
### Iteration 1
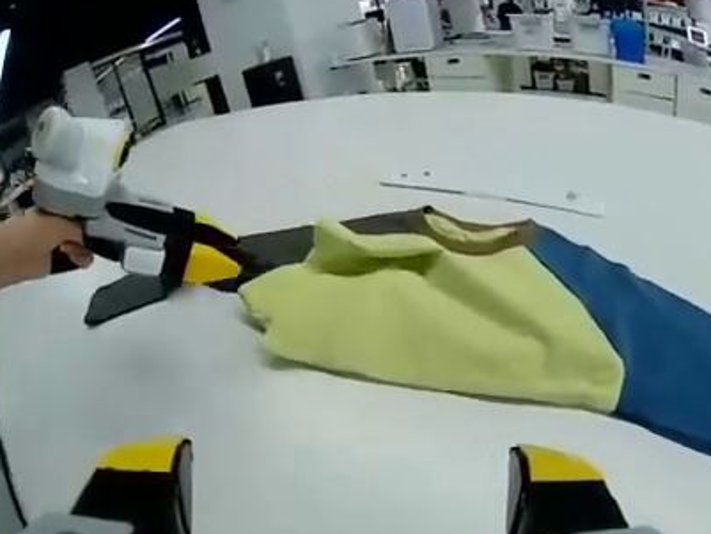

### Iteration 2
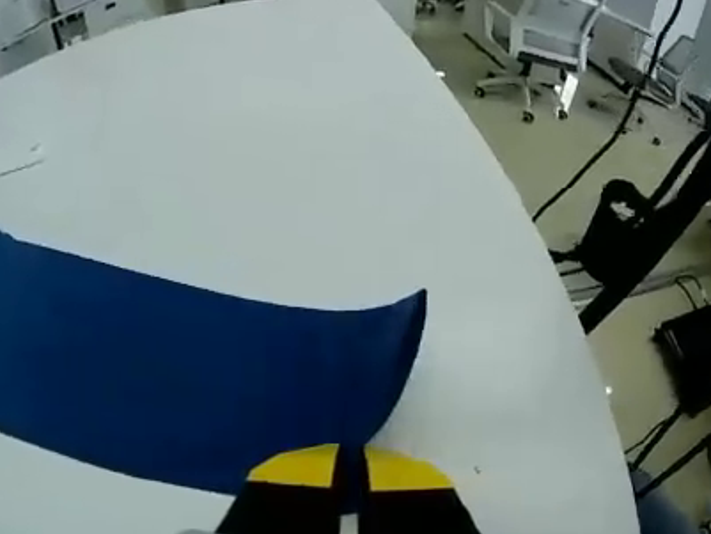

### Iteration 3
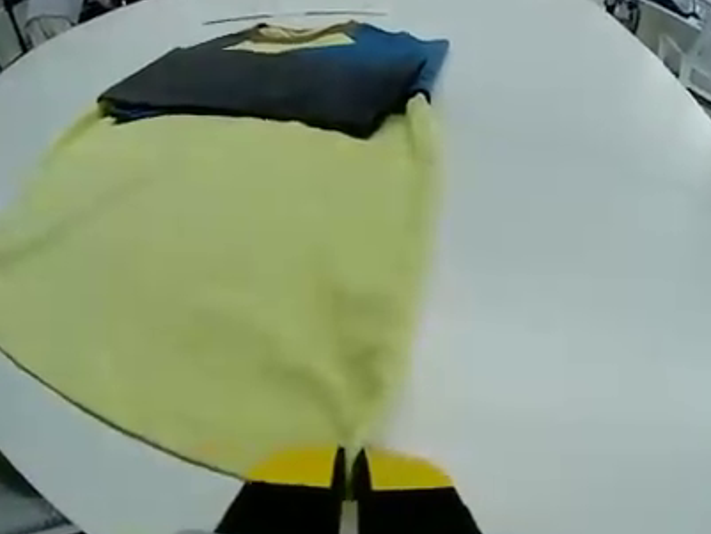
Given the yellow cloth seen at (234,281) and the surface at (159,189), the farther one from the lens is the surface at (159,189).
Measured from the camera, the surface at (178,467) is 11.8 centimetres away.
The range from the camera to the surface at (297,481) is 8.6 centimetres.
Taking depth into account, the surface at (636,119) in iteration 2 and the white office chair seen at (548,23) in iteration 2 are 130.5 centimetres apart.
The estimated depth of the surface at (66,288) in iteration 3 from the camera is 16.7 centimetres.
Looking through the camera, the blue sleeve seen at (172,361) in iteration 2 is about 16.8 centimetres away.
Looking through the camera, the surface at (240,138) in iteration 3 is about 22.5 centimetres away.
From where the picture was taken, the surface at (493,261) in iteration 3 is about 16.3 centimetres away.
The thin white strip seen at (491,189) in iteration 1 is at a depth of 44.3 centimetres.
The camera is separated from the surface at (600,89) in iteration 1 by 313.1 centimetres.
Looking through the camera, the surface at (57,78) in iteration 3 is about 44.9 centimetres away.
